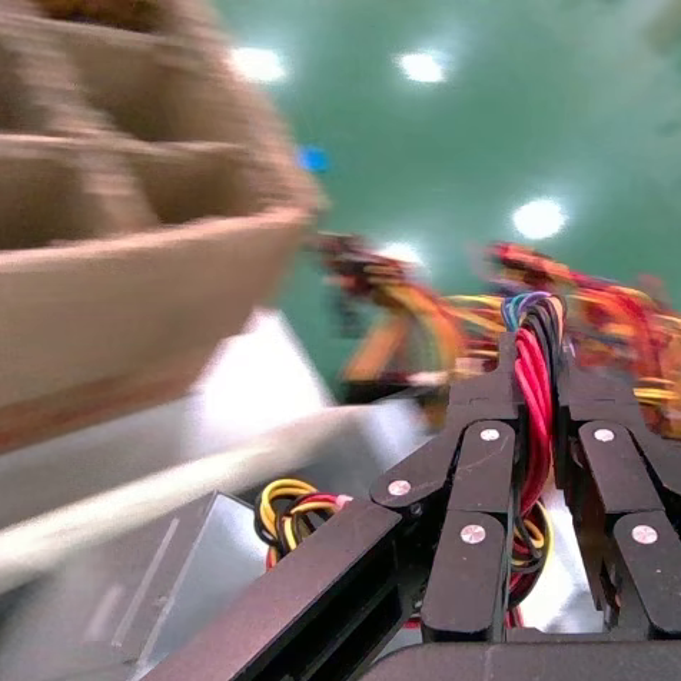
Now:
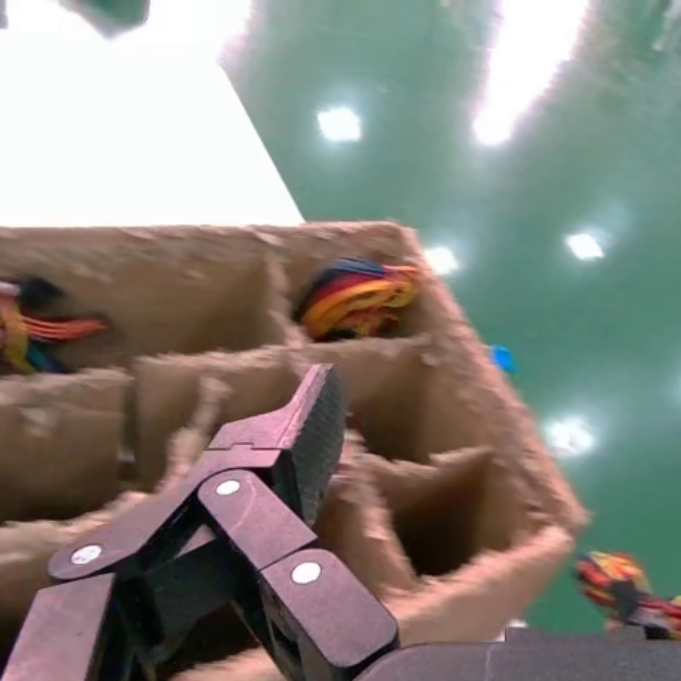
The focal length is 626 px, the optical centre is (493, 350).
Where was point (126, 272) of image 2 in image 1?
out of view
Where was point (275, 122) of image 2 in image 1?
out of view
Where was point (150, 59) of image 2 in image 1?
out of view
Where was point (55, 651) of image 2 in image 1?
on the gripper
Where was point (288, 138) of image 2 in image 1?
out of view
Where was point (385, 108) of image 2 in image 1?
out of view
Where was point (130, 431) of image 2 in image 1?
out of view
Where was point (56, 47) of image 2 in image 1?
out of view
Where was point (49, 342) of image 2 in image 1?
out of view
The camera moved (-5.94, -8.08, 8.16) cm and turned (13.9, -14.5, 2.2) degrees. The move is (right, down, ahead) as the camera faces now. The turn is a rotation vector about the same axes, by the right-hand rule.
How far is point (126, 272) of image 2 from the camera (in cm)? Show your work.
Same point in image 1: out of view, so can't triangulate
Depth by eye: about 35.7 cm
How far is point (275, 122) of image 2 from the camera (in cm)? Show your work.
Same point in image 1: out of view, so can't triangulate
Depth by eye: about 182.9 cm
